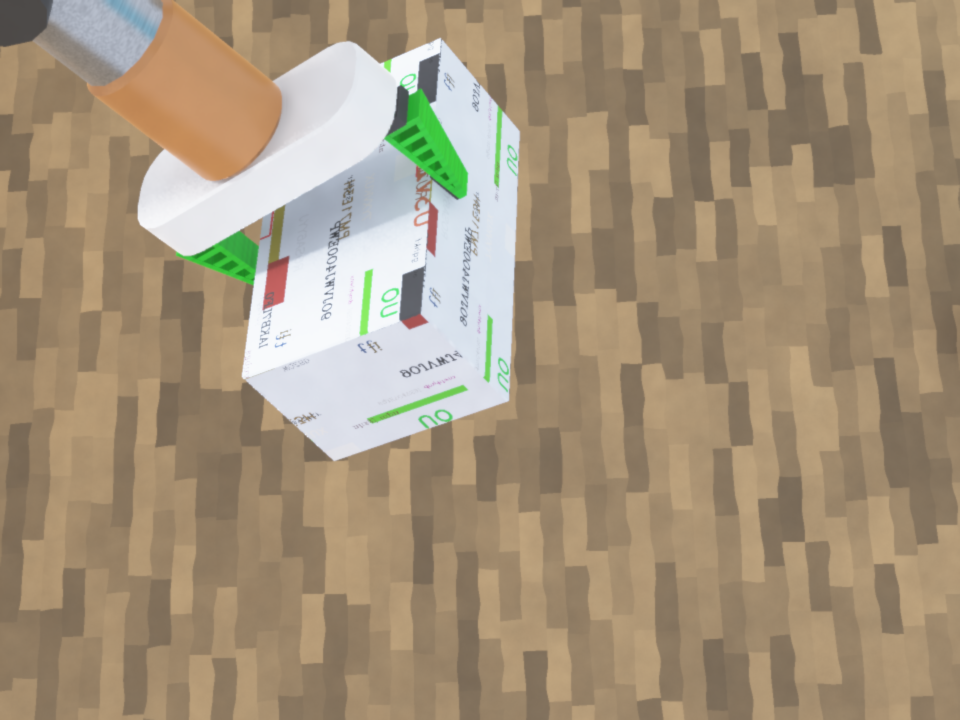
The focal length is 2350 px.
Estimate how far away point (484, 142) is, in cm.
104.6
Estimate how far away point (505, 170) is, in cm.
105.6
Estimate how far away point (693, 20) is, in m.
2.463
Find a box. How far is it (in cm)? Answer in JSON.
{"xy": [393, 280], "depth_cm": 96.2}
